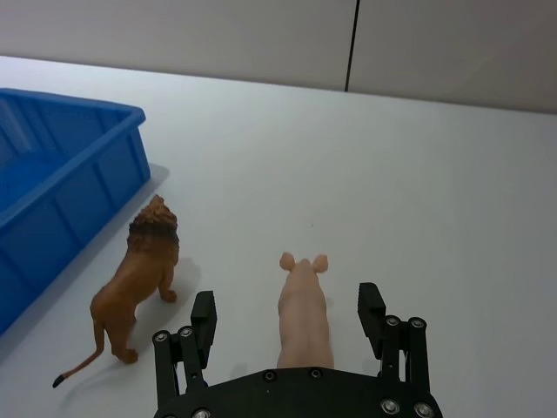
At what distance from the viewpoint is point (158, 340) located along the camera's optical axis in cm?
14.6

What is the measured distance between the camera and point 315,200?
1.100ft

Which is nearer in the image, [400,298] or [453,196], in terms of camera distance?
[400,298]

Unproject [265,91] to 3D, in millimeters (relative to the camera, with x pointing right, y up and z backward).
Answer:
(-17, 180, -523)

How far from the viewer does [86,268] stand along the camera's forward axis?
0.273 meters

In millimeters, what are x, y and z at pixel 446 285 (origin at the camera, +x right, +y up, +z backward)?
(131, -58, -263)

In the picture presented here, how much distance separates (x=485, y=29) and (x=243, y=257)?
0.420 m

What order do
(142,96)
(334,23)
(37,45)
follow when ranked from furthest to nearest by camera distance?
(37,45) → (142,96) → (334,23)

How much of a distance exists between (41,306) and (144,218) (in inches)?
4.46

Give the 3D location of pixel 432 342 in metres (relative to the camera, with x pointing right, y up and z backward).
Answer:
(0.105, -0.090, -0.229)

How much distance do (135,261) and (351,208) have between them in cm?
19.8

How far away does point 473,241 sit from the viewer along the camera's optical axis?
29.5cm

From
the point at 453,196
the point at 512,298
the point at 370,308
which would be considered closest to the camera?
the point at 370,308

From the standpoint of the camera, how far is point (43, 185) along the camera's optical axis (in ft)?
0.779

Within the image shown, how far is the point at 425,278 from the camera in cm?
26.7

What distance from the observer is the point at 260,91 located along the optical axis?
523 millimetres

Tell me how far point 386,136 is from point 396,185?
97 millimetres

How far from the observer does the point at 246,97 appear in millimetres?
510

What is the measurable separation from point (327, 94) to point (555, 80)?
0.296 meters

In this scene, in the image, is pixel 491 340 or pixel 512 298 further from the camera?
pixel 512 298

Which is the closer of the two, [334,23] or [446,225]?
[446,225]

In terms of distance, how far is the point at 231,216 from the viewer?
12.62 inches

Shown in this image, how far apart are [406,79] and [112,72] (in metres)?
0.474
